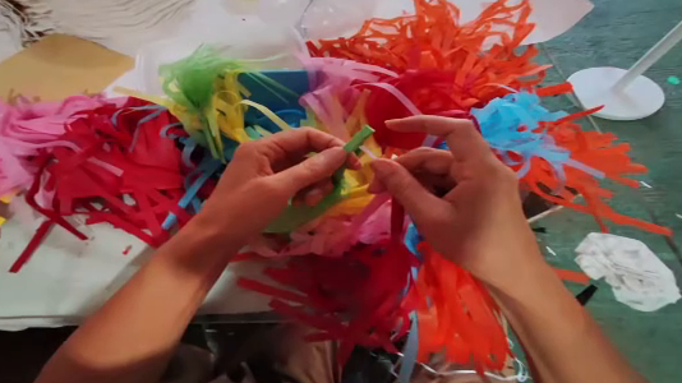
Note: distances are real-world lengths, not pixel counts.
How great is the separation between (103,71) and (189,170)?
25.9 centimetres

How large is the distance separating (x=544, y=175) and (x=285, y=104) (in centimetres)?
26.6

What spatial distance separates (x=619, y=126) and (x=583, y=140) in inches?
53.83

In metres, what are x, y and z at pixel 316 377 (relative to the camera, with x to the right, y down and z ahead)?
(-0.039, 0.319, 0.580)

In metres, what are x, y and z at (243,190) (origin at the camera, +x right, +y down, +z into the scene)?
(-0.066, -0.002, 0.262)

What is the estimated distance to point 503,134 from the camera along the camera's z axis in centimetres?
39.3

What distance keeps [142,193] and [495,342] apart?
0.351 meters

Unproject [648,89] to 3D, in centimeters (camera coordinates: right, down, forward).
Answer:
(106.5, -48.7, 151.6)

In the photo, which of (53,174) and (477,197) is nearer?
(477,197)

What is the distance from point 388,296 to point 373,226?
0.244 feet

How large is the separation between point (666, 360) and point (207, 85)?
1435 millimetres

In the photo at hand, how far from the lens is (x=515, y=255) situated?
0.267 m

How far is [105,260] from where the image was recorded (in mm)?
381

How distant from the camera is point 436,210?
0.880ft

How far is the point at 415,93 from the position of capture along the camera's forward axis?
416mm

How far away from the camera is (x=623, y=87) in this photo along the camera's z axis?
152.1 centimetres

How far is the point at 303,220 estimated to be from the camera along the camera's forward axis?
0.343 metres

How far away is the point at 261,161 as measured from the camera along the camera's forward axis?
0.280m

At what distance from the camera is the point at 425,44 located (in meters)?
0.487
